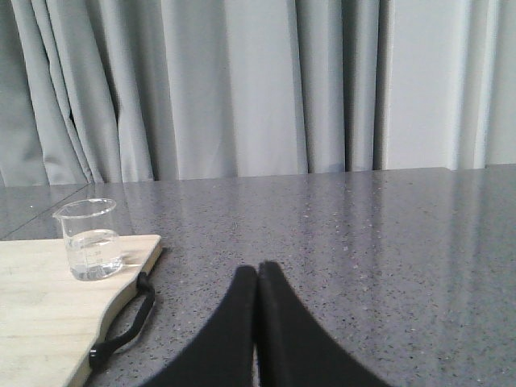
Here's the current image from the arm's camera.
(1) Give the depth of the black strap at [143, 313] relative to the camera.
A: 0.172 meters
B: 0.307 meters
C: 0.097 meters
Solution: B: 0.307 meters
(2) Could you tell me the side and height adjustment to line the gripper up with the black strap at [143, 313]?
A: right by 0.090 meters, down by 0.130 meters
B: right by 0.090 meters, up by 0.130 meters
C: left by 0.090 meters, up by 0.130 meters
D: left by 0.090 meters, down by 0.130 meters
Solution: D: left by 0.090 meters, down by 0.130 meters
